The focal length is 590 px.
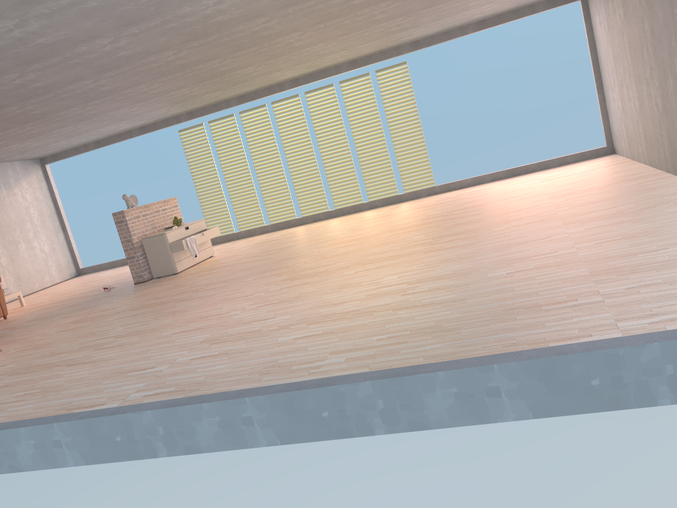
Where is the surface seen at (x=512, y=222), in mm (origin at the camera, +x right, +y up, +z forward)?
(1671, 301, 5624)

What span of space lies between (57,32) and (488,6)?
18.9 ft

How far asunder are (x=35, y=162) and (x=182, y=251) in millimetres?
5196

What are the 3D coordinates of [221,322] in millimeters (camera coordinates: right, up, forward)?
(-926, -543, 4651)

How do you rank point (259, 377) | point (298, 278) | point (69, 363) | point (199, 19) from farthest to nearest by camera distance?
1. point (298, 278)
2. point (199, 19)
3. point (69, 363)
4. point (259, 377)

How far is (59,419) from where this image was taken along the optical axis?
2.88 meters

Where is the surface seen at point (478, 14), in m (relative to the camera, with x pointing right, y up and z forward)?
(2.02, 3.46, 8.48)

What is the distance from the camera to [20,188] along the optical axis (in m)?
11.2

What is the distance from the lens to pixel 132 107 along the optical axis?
8645 millimetres

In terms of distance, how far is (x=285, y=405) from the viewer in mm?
2474

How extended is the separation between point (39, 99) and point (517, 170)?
6.86 metres

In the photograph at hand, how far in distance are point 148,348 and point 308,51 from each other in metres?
4.98

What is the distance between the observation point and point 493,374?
2205 millimetres

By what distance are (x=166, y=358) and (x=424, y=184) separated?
6.71 meters

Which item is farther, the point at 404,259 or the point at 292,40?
the point at 292,40

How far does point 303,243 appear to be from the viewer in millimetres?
8093

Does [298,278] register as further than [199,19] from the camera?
Yes

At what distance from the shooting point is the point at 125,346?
15.4 ft

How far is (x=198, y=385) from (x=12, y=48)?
10.6 feet

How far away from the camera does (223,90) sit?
9.25m

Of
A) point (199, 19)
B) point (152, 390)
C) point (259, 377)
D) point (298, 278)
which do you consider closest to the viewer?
point (259, 377)

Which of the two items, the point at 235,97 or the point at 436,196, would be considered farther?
the point at 235,97

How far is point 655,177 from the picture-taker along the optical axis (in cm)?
603
